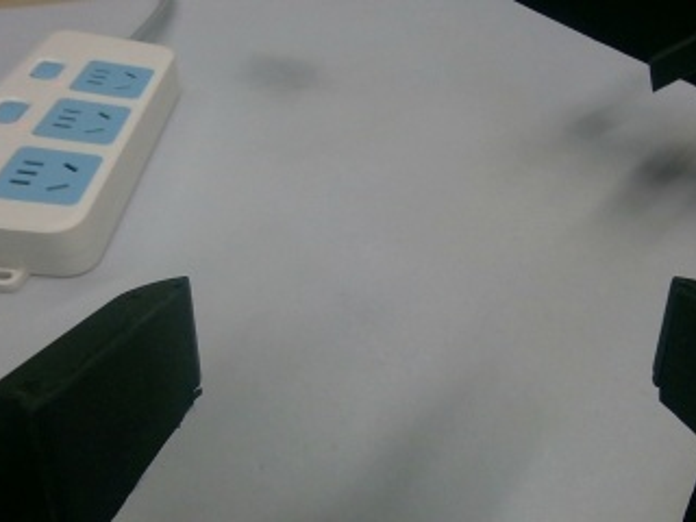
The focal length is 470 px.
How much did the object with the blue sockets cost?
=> The photo doesn't show its price, so I can't tell.
Please determine whether the surface at [168, 53] is closer to the camera than the power strip at [35, 153]. Return JSON.
=> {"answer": false}
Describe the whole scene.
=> A white power strip with light blue outlet panels lies at the upper left on a pale, mostly bare surface, with a grey cord running from its far end. Dark gripper fingers reach in from the left and right edges, and another dark shape is at the top right. A few soft, blurry shadows fall across the surface.
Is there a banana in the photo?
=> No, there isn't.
Which is the closer of the two, the surface at [27, 157] or the surface at [644, 172]? Return JSON.
=> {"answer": "surface at [27, 157]"}
